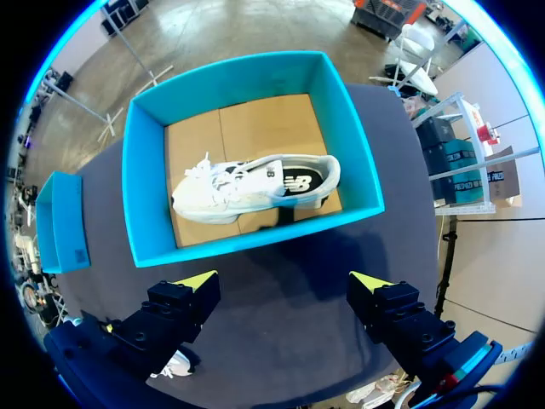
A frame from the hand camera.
Between point 316,302 and the white sneaker at 248,188, the distance is 0.280 meters.
From the viewpoint of this photo, the white sneaker at 248,188 is 0.243 meters away.
Out of point 398,199 and point 313,223, closest to the camera is point 313,223.
Along the camera's viewing axis, point 186,100 is 0.271 meters out.
The depth of point 383,224 is 0.372 meters.
Comparing how far point 294,302 and point 416,129 are from the camera, the farther is point 416,129.
Taking depth into account, point 383,224 and point 186,100 are 0.506 meters apart.
